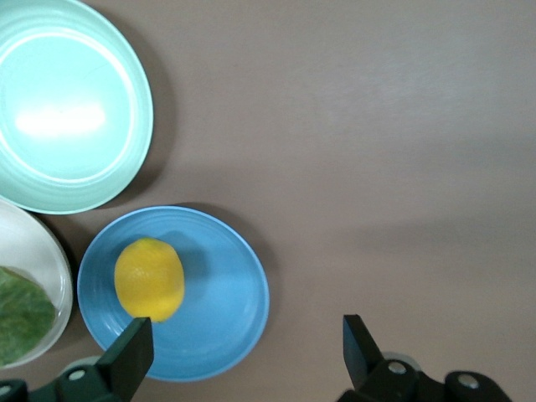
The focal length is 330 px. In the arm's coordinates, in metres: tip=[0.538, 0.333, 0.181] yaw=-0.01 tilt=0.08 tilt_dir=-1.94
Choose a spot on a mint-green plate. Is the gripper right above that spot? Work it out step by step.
Mint-green plate: pixel (77, 104)
Going straight down, the gripper lands at: (262, 227)
Gap right in the picture: about -0.174 m
Gap up in the picture: about 0.124 m
Picture right, in the arm's axes = (cos(yaw), sin(yaw)) = (cos(-0.01), sin(-0.01)) = (1.000, -0.010)
Picture up, in the arm's axes = (-sin(yaw), cos(yaw)) = (0.010, 1.000)
Move = gap right * picture right + gap up * picture up = -0.174 * (1.000, -0.010) + 0.124 * (0.010, 1.000) = (-0.173, 0.126) m
Goal = tip + move = (0.538, 0.333) + (-0.173, 0.126) = (0.365, 0.459) m
Distance to move = sqrt((-0.173)^2 + 0.126^2) = 0.214 m
Lined up (within 0.02 m)? 0.214 >= 0.02, so no
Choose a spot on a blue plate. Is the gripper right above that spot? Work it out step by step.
Blue plate: pixel (219, 322)
Going straight down, the gripper lands at: (262, 227)
Gap right in the picture: about -0.049 m
Gap up in the picture: about -0.105 m
Picture right, in the arm's axes = (cos(yaw), sin(yaw)) = (cos(-0.01), sin(-0.01)) = (1.000, -0.010)
Picture up, in the arm's axes = (-sin(yaw), cos(yaw)) = (0.010, 1.000)
Move = gap right * picture right + gap up * picture up = -0.049 * (1.000, -0.010) + (-0.105) * (0.010, 1.000) = (-0.050, -0.105) m
Goal = tip + move = (0.538, 0.333) + (-0.050, -0.105) = (0.488, 0.228) m
Distance to move = sqrt((-0.050)^2 + (-0.105)^2) = 0.116 m
Lined up (within 0.02 m)? 0.116 >= 0.02, so no
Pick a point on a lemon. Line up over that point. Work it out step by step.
Lemon: pixel (149, 272)
Going straight down, the gripper lands at: (262, 227)
Gap right in the picture: about -0.098 m
Gap up in the picture: about -0.025 m
Picture right, in the arm's axes = (cos(yaw), sin(yaw)) = (cos(-0.01), sin(-0.01)) = (1.000, -0.010)
Picture up, in the arm's axes = (-sin(yaw), cos(yaw)) = (0.010, 1.000)
Move = gap right * picture right + gap up * picture up = -0.098 * (1.000, -0.010) + (-0.025) * (0.010, 1.000) = (-0.098, -0.024) m
Goal = tip + move = (0.538, 0.333) + (-0.098, -0.024) = (0.440, 0.309) m
Distance to move = sqrt((-0.098)^2 + (-0.024)^2) = 0.101 m
Lined up before moving (within 0.02 m)? 0.101 >= 0.02, so no
